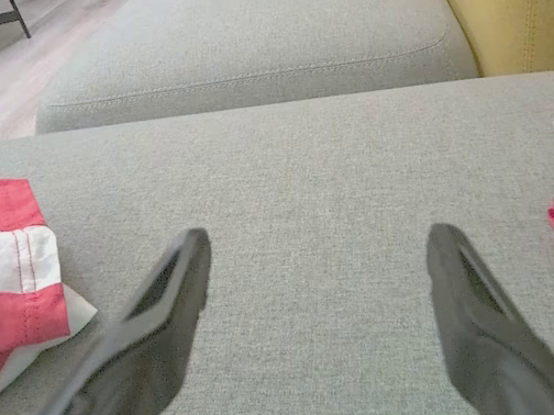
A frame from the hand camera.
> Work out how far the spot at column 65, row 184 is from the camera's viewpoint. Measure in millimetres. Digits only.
406
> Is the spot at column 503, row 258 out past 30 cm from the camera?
no
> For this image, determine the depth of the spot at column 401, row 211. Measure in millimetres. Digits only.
293
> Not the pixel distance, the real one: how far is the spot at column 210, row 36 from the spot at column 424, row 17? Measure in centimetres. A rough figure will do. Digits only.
27
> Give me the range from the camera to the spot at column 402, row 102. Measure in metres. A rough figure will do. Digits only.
0.41
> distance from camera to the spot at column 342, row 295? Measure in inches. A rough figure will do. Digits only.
10
